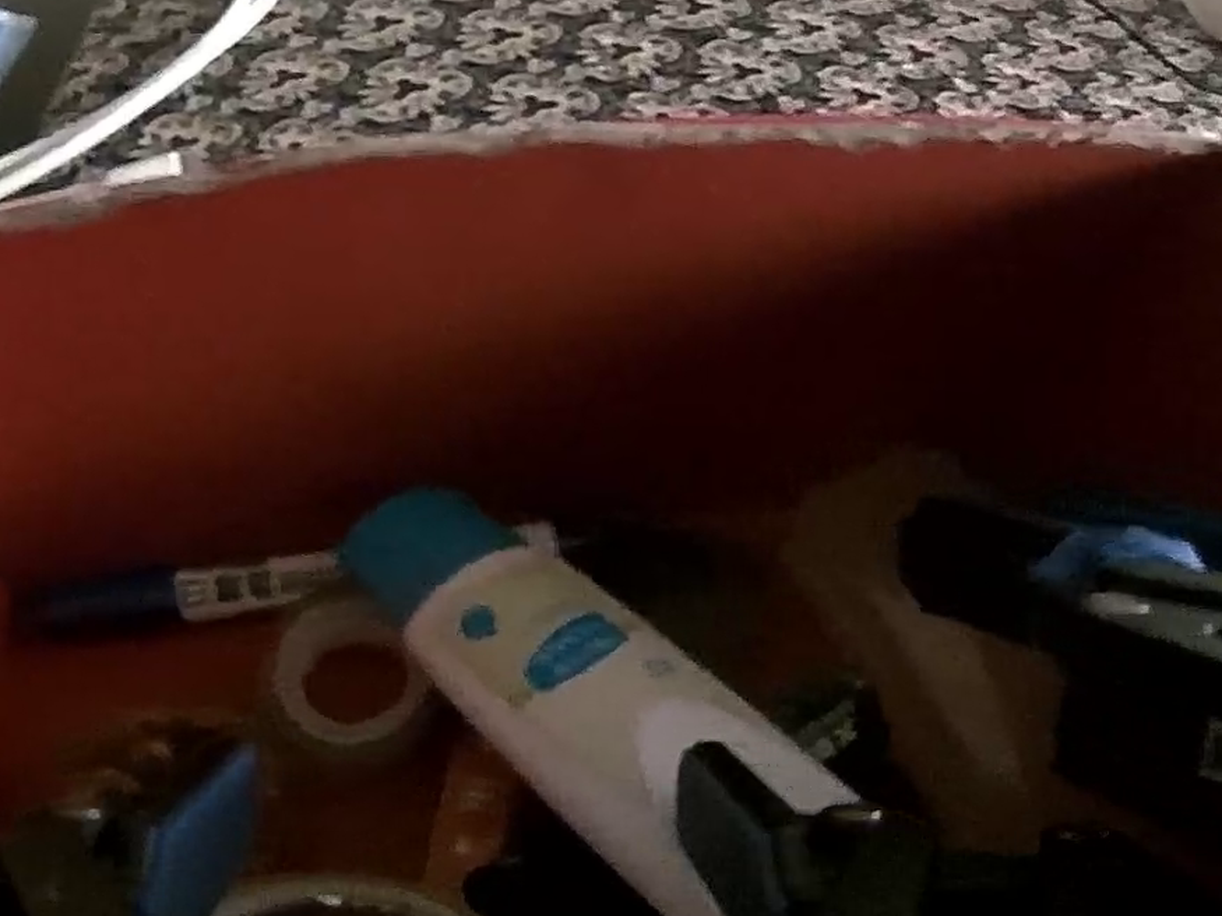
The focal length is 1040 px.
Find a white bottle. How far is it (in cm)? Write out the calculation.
Location: (555, 673)
Opposite edges: (521, 774), (644, 624)
Span in pixels = √((644 - 521)² + (774 - 624)²) = 194 px
Real span ≈ 3.7 cm
Depth = focal length · real span / span in pixels = 1040 · 3.7 / 194 = 19.8 cm
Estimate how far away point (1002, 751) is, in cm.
20.4
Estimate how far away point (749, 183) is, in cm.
17.4
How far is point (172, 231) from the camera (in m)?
0.164
